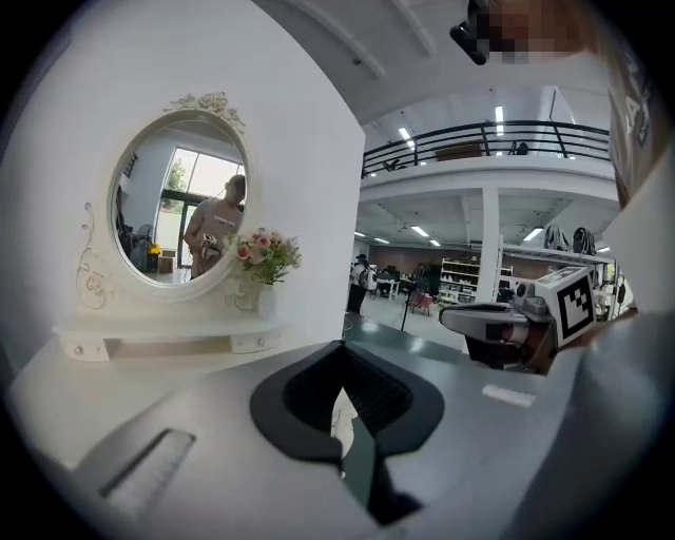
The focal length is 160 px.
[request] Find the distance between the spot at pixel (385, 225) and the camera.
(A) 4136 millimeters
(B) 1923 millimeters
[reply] (A)
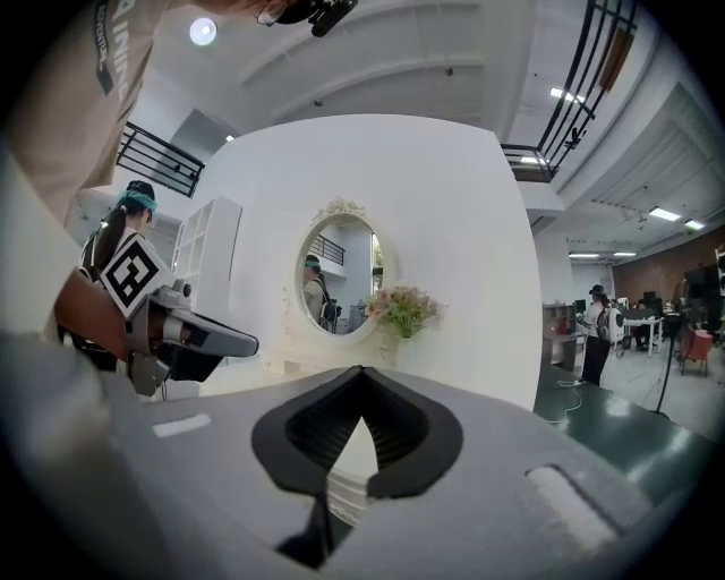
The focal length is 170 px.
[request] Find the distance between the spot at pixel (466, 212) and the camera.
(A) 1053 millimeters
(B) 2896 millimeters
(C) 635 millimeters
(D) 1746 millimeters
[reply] (C)
